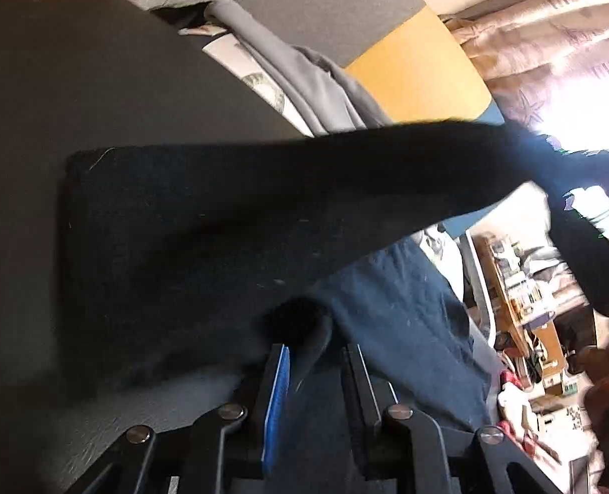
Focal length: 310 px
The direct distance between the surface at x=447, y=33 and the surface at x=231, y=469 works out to 41 inches.
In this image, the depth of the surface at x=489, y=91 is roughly 33 inches.
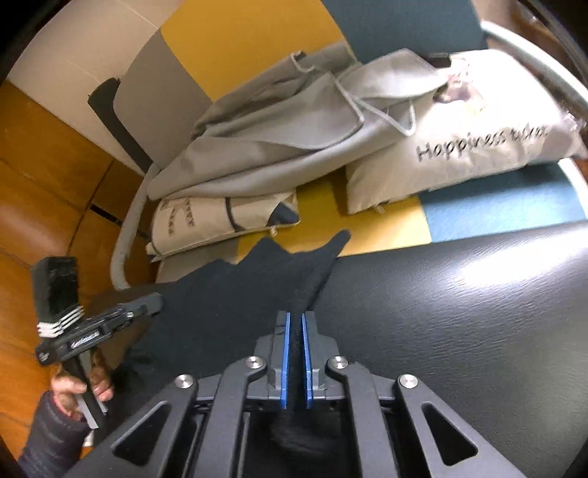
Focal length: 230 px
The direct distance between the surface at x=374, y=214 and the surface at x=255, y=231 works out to 9 inches.
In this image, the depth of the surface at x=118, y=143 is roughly 33 inches.
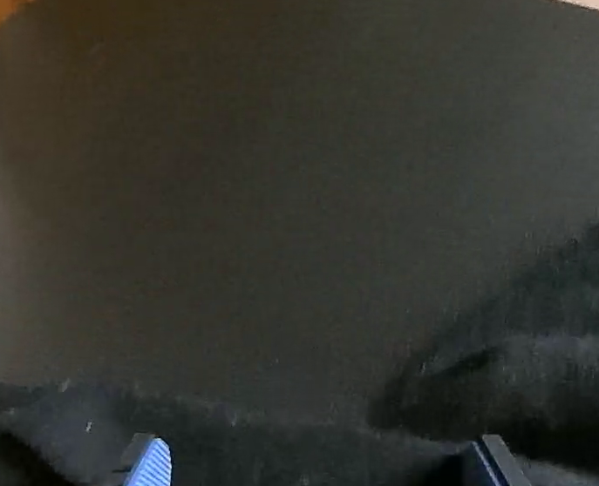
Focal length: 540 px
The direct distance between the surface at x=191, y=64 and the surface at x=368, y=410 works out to 10 inches.
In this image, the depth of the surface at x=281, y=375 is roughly 7 inches.
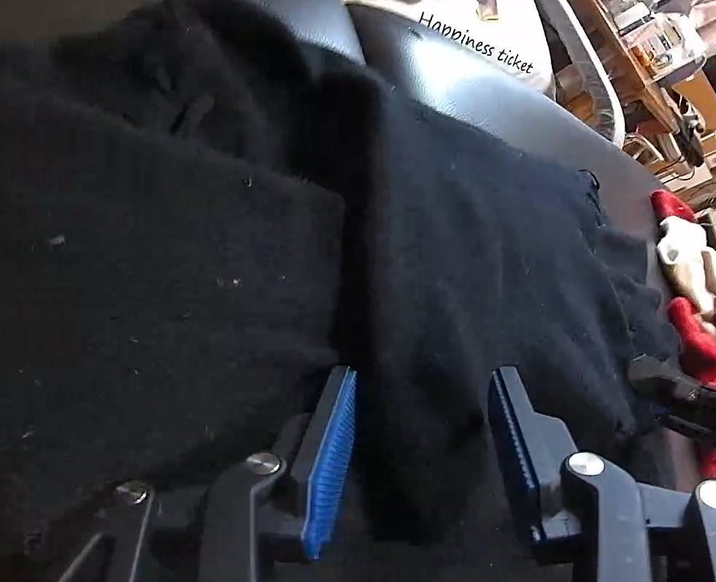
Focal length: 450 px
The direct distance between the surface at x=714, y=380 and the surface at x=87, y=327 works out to 23 inches.
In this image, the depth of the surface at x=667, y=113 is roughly 43 inches.
